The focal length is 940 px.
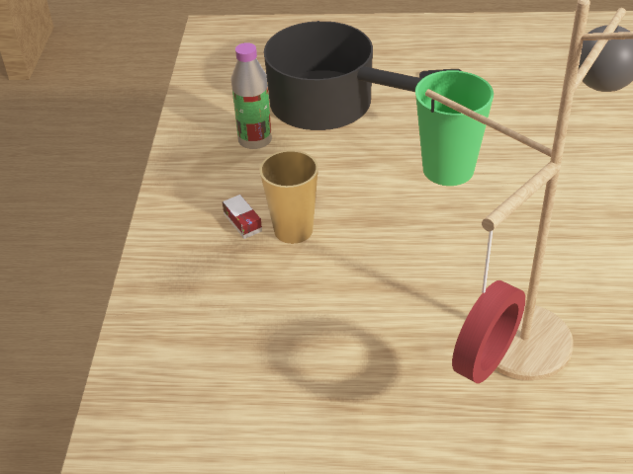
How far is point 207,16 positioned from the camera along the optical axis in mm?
1732

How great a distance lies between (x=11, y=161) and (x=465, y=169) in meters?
2.178

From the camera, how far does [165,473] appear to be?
1.027m

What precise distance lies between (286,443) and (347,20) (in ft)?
2.982

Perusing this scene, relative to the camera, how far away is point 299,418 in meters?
1.073

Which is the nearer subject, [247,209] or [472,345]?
[472,345]

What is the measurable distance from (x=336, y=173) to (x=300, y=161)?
0.141 meters

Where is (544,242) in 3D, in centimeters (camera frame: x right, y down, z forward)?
(24.6, 0.6, 101.5)

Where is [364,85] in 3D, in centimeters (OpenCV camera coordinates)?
(7.4, -23.4, 145.2)

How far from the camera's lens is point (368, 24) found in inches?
66.58

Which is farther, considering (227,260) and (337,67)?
(337,67)

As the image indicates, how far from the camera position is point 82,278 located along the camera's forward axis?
2.546 meters

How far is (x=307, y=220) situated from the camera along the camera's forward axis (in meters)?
1.260

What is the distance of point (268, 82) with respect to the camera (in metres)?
1.472

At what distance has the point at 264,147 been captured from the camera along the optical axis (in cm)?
144.0

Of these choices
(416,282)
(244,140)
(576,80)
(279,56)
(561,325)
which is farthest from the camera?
(279,56)

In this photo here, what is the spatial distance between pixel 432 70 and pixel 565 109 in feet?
2.249
